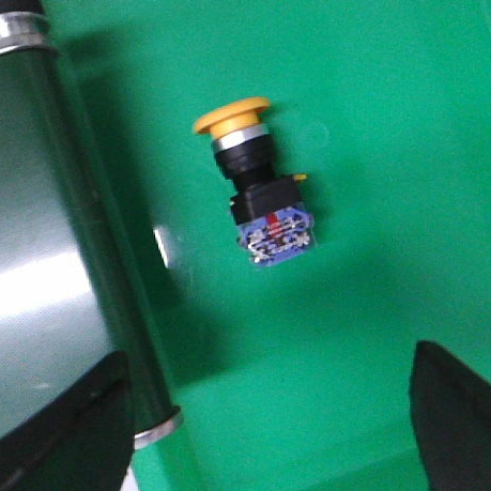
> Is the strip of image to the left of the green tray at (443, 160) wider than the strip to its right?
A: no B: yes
B
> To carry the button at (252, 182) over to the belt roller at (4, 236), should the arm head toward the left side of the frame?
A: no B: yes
B
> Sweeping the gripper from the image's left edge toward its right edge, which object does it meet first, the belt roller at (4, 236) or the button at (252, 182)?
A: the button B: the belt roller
B
